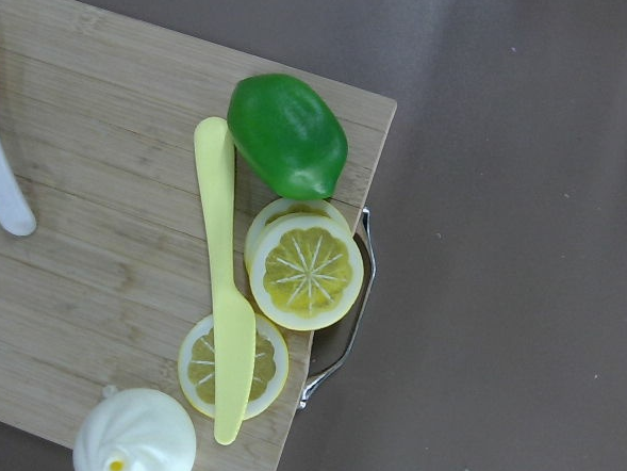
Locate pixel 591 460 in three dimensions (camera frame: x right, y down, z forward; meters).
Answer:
(0.151, 0.123, 0.268)

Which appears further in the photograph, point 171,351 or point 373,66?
point 373,66

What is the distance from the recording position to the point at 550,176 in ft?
0.925

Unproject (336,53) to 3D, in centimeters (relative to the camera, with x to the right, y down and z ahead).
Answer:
(1.4, -10.8, 29.2)

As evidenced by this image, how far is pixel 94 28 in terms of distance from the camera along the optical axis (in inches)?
11.42

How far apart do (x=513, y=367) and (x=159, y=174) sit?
0.226m

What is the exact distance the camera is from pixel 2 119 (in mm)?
287

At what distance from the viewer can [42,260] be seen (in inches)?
10.94

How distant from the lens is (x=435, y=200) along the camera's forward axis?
0.927 feet

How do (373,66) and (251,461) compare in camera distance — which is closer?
(251,461)

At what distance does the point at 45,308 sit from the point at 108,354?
45mm

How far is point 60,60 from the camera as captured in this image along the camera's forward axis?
0.949 ft

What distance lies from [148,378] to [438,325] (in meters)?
0.162

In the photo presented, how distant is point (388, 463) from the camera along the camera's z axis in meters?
0.271

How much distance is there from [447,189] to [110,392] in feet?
0.713

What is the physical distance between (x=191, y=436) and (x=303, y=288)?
95mm

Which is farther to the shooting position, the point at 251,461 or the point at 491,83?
the point at 491,83

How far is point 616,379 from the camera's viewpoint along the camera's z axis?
0.271 meters

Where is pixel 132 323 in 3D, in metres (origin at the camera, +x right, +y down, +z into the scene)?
(-0.100, 0.048, 0.271)

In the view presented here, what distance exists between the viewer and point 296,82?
239mm

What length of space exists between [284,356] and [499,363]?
0.392ft
